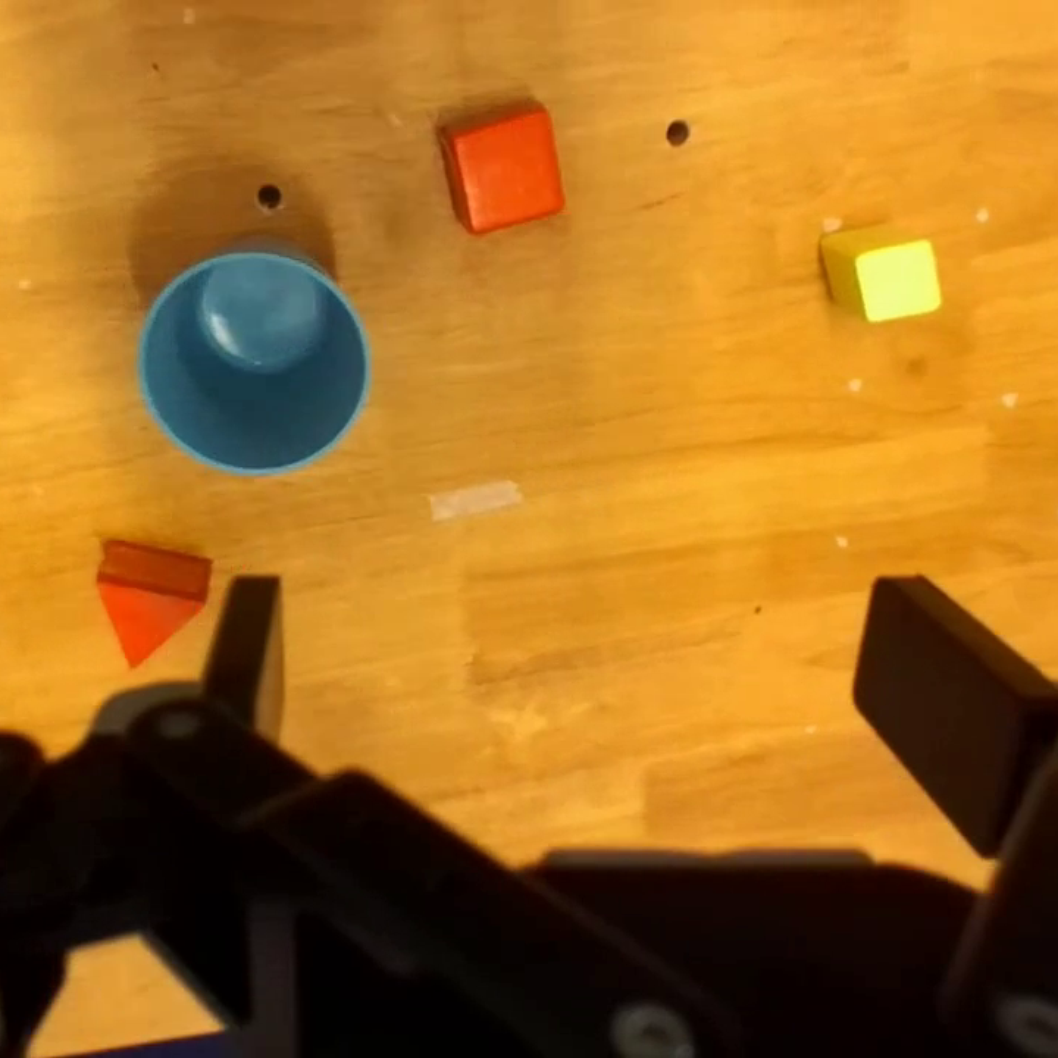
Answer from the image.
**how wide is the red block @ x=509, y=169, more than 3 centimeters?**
Yes.

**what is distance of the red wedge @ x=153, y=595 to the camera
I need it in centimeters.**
Around 48.2 centimeters.

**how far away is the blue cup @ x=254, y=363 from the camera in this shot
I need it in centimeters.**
Around 46.9 centimeters.

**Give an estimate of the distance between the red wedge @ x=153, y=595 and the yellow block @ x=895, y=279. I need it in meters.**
Around 0.343 meters.

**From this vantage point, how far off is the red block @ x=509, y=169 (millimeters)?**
Around 415 millimeters.

